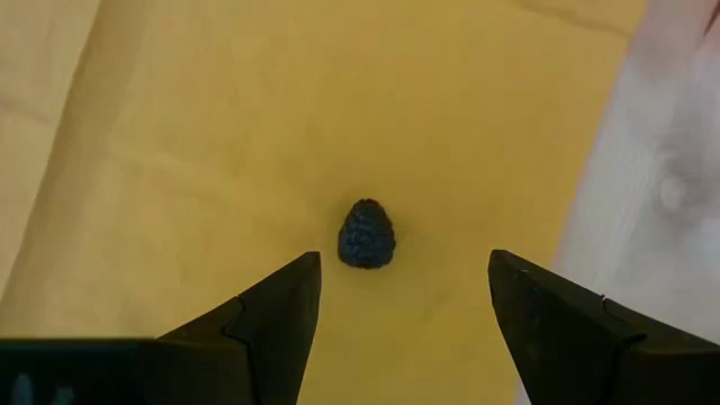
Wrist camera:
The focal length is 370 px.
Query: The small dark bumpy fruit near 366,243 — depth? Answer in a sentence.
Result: In this image, the depth of the small dark bumpy fruit near 366,243 is roughly 5.6 inches.
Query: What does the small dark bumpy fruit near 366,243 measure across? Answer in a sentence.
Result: The physical width of the small dark bumpy fruit near 366,243 comes out to 0.9 inches.
